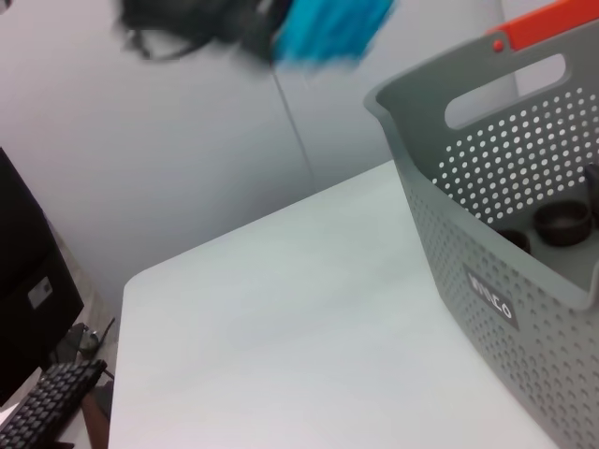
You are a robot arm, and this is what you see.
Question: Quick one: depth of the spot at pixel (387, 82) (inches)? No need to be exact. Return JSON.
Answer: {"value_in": 17}

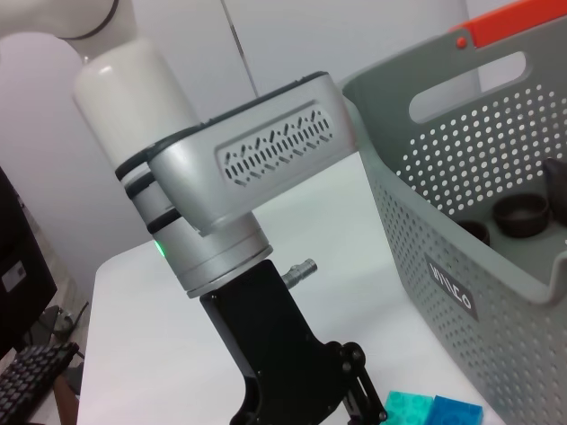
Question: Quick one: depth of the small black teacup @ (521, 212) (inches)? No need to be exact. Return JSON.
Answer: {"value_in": 19}

